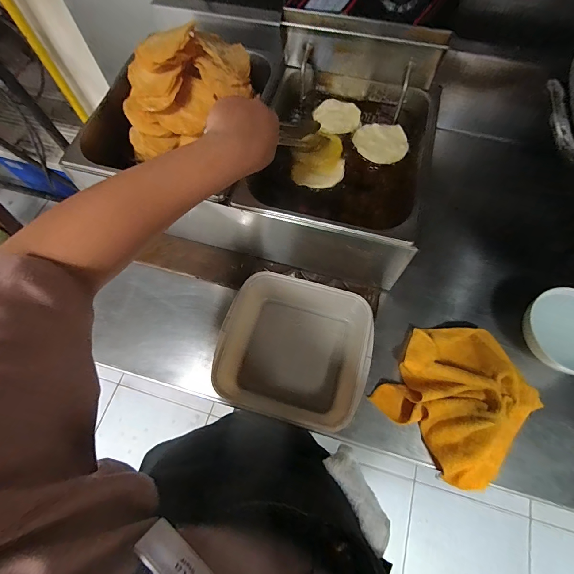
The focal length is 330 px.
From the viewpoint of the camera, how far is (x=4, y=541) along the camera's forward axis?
130 mm

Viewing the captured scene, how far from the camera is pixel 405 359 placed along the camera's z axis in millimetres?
493

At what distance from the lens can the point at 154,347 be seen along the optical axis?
545 millimetres

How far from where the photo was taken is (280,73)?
22.43 inches

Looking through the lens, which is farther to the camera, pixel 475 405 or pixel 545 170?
pixel 545 170

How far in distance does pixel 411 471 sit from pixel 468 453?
0.94 meters

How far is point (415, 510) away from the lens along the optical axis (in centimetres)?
121.2

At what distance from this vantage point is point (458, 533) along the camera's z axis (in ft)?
3.90

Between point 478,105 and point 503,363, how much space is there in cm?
50.7

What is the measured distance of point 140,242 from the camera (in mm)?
296

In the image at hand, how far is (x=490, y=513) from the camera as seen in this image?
1.20m

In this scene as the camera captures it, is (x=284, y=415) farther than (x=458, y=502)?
No

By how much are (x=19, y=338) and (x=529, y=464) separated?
0.66m

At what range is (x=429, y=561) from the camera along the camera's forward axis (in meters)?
1.17

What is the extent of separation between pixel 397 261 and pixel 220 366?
1.088 feet

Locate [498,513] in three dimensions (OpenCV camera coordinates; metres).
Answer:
(0.769, 0.824, 1.199)

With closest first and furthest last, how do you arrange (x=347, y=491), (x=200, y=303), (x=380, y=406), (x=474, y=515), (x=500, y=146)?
(x=347, y=491)
(x=380, y=406)
(x=200, y=303)
(x=500, y=146)
(x=474, y=515)

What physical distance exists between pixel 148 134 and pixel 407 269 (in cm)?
62.2

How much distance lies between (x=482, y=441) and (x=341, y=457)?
196 millimetres

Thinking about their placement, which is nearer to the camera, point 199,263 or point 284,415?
point 284,415

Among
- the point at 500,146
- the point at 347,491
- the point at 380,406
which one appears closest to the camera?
the point at 347,491

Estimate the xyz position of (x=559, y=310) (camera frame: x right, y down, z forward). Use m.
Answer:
(0.401, 0.035, 0.485)

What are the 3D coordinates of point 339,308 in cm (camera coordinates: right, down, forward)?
(8.4, 3.4, 52.4)
